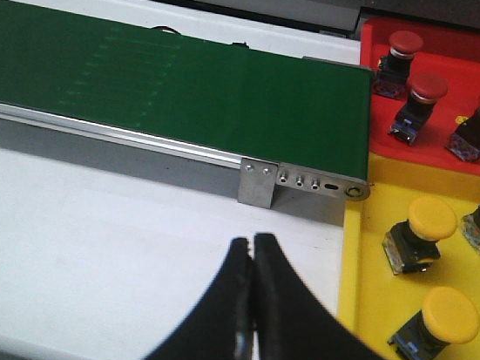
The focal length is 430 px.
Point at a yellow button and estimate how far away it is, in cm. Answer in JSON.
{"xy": [432, 219], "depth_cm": 33.4}
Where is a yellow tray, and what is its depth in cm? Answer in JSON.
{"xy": [378, 301], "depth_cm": 36.8}
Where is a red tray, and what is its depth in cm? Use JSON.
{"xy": [476, 62], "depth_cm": 59.0}
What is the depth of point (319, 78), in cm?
44.3
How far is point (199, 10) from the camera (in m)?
0.633
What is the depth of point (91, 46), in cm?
45.1
